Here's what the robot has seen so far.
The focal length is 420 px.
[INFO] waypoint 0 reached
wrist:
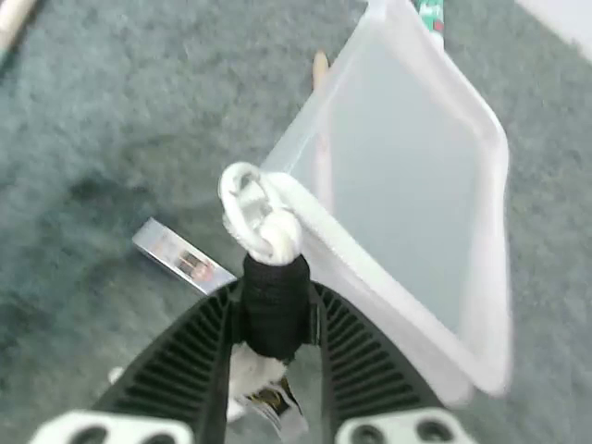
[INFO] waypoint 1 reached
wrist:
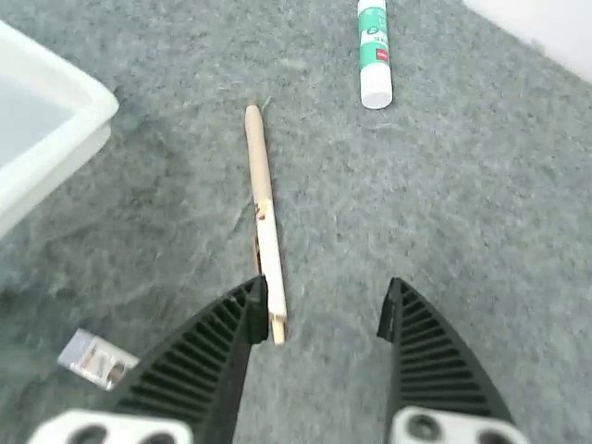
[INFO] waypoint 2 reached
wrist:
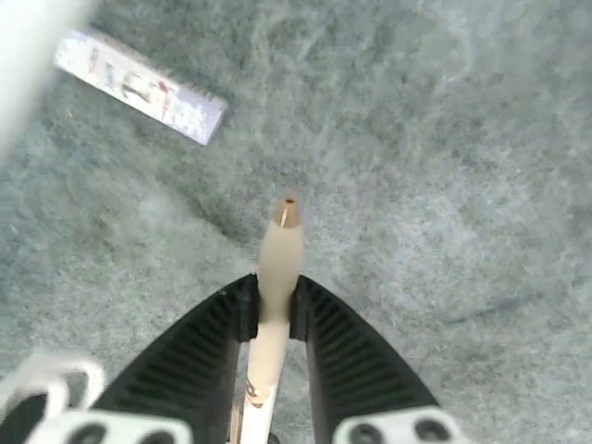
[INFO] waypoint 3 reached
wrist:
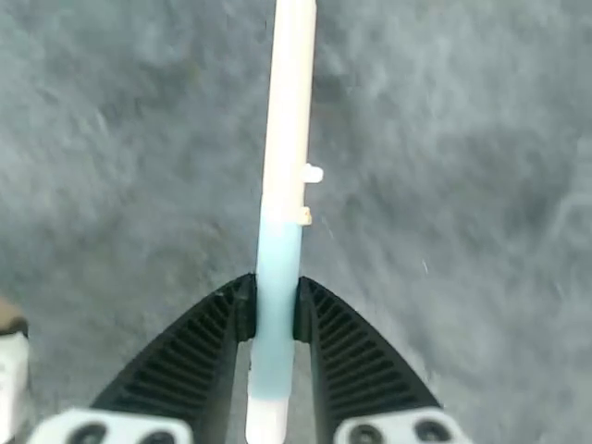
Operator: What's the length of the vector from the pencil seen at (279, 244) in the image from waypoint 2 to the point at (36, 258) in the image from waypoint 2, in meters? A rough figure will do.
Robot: They're about 0.16 m apart.
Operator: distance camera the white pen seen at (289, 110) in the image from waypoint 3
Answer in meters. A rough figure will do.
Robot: The white pen seen at (289, 110) in the image from waypoint 3 sits about 0.12 m away.
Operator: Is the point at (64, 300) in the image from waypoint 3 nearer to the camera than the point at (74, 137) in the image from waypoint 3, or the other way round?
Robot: That would be the point at (74, 137) in the image from waypoint 3.
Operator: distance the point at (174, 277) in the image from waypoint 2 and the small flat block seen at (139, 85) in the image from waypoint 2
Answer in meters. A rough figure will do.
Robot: I'd say 0.10 m.
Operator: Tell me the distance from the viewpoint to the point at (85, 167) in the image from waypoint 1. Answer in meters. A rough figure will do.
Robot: That's 0.24 m.
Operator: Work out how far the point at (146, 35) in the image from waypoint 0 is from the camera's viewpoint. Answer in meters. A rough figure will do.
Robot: It's 0.27 m away.
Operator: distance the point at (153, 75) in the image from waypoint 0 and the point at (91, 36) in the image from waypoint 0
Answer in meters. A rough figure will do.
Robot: About 0.05 m.
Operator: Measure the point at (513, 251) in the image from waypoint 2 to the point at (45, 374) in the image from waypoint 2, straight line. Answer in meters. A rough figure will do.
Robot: I get 0.28 m.
